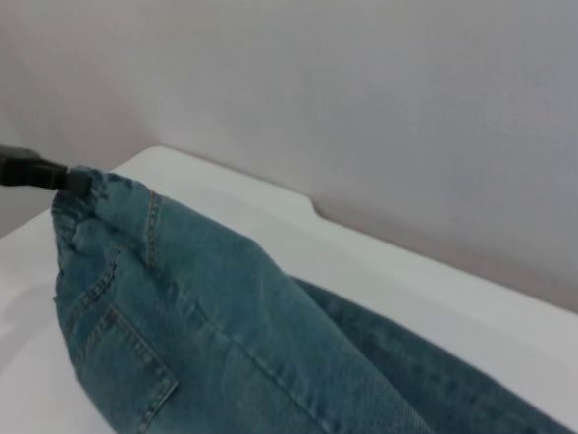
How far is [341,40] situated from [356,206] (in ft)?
0.65

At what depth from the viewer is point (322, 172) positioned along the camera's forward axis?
64.2cm

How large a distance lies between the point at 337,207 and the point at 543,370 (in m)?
0.30

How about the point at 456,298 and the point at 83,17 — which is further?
the point at 83,17

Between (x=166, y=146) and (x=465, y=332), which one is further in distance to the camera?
(x=166, y=146)

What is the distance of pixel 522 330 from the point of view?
1.525 ft

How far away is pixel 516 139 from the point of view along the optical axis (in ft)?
1.42

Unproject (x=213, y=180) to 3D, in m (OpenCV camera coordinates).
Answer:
(-0.104, -0.051, 0.817)

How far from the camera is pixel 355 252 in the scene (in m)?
0.60

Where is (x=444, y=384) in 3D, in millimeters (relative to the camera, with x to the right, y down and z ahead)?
(114, 124, 440)

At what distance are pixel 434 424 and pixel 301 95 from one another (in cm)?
32.4

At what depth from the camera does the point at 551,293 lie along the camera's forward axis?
506 millimetres

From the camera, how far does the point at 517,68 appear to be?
396 mm

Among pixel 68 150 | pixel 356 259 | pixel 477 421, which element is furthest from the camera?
pixel 68 150

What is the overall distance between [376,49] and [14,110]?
3.137ft

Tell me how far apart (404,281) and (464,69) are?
0.20 metres

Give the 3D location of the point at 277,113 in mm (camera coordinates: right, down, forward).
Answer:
(-12, -110, 632)

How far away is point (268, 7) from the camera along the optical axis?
21.13 inches

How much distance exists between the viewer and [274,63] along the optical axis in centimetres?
58.2

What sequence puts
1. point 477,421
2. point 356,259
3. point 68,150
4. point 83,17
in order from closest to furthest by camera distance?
point 477,421, point 356,259, point 83,17, point 68,150

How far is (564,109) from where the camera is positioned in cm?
39.0

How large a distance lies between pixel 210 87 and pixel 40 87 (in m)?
0.59

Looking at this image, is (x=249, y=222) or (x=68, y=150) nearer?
(x=249, y=222)
